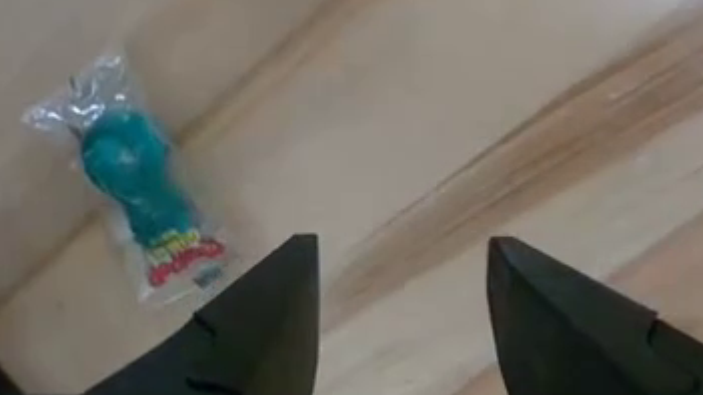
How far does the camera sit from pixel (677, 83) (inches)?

5.9 inches

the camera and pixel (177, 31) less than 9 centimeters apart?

no

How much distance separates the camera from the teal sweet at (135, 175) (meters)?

0.185 meters

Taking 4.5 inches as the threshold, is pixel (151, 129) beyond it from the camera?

yes

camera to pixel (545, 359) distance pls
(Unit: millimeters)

84 millimeters

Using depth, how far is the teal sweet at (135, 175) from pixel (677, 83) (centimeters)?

14.4 centimeters

